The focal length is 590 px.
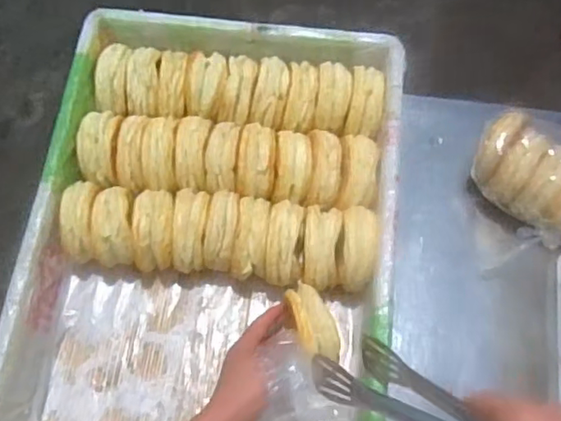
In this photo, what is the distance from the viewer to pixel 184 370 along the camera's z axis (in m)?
0.72

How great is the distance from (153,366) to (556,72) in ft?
5.97

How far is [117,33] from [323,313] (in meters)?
0.46

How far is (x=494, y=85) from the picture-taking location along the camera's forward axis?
215.8 centimetres

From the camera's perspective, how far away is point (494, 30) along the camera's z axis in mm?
2138

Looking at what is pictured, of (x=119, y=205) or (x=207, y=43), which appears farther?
(x=207, y=43)

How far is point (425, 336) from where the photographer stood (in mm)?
739

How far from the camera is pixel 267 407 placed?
560mm

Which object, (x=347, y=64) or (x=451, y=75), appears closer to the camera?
(x=347, y=64)

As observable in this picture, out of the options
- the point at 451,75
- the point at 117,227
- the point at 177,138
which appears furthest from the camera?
the point at 451,75

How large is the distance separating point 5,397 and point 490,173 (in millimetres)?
622

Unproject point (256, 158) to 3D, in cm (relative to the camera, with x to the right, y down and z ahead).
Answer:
(-3.1, -6.4, 74.4)

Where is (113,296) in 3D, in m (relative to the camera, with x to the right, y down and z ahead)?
(-0.216, 0.112, 0.751)

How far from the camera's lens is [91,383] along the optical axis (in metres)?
0.71

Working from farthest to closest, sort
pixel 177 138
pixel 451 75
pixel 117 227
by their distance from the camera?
1. pixel 451 75
2. pixel 177 138
3. pixel 117 227

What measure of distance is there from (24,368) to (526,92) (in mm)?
1943

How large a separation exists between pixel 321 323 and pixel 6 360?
1.120 ft

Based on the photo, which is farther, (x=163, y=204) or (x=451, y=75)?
(x=451, y=75)

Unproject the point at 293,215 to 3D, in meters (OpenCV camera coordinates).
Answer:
(0.015, 0.007, 0.711)

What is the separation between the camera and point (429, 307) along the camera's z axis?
29.61 inches

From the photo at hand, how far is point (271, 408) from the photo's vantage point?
560 millimetres

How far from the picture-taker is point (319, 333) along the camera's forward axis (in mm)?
643

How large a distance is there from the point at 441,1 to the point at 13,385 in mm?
2032
